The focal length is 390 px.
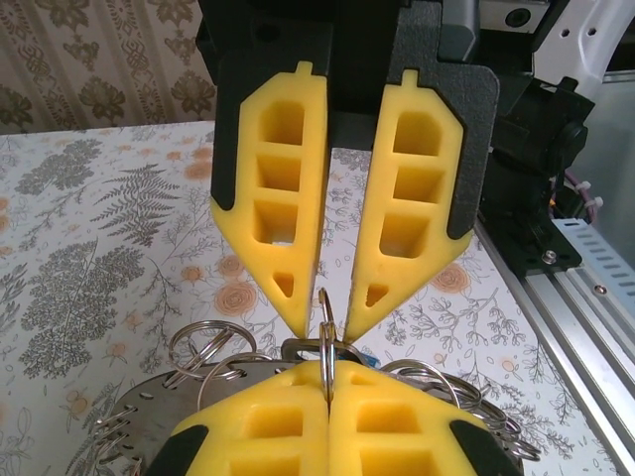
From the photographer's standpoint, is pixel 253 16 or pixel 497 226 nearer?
pixel 253 16

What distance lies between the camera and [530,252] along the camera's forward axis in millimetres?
386

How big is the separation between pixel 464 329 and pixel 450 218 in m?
0.272

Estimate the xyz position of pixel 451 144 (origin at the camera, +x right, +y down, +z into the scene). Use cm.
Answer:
(3.0, -2.2, 8.9)

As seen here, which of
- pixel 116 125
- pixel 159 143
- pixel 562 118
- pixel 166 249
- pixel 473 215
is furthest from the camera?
pixel 116 125

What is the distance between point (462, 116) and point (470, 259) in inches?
12.91

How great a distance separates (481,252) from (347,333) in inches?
13.52

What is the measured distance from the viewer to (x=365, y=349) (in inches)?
12.54

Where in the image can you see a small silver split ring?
(326,332)

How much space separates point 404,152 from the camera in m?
0.101

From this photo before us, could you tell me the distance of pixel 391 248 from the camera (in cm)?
10.4

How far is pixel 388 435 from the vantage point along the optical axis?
6.0 cm

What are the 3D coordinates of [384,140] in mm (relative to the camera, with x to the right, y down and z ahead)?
(15, -23, 89)

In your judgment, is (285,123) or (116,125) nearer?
(285,123)

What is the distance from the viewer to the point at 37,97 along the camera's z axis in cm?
59.2

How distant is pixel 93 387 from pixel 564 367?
371 millimetres

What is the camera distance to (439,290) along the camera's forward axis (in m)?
0.362

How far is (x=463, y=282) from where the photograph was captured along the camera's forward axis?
369 mm
